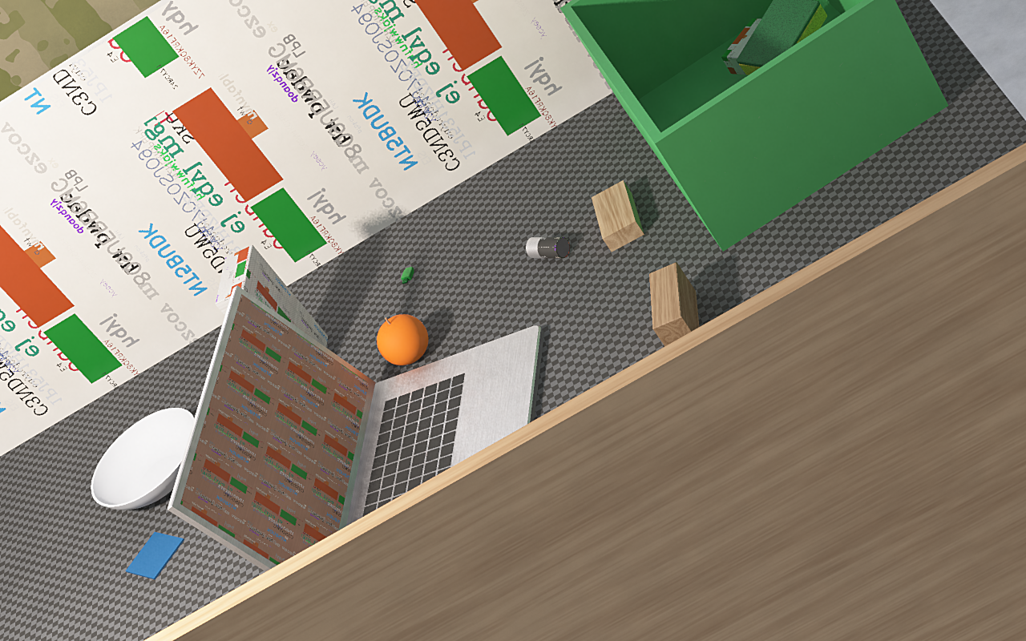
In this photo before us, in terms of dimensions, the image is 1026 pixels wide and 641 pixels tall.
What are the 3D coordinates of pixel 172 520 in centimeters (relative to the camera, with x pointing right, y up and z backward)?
(-42.2, -24.8, -238.4)

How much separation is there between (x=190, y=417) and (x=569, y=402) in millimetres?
976

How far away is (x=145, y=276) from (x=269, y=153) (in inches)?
10.04

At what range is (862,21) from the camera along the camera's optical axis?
207.7 centimetres

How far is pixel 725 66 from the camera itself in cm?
245.2

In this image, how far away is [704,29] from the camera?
247.6 cm

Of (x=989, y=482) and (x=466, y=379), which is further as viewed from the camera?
(x=466, y=379)

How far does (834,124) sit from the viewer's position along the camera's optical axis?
213.6cm

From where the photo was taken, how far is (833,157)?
7.078 feet

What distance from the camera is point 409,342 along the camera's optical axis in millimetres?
2316

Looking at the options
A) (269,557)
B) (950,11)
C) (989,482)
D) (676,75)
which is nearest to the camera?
(989,482)

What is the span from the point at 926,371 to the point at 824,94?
0.576m

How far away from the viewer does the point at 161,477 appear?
246.0 centimetres

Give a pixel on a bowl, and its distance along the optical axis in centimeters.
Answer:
[143,461], 250.2 centimeters

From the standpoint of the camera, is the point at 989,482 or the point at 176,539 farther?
the point at 176,539

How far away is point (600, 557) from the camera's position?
5.495 ft

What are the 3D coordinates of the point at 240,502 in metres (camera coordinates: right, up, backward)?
(-0.293, -0.197, -2.072)

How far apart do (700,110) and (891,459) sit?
56.6 cm

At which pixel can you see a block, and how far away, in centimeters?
(617, 215), 230.5 centimeters
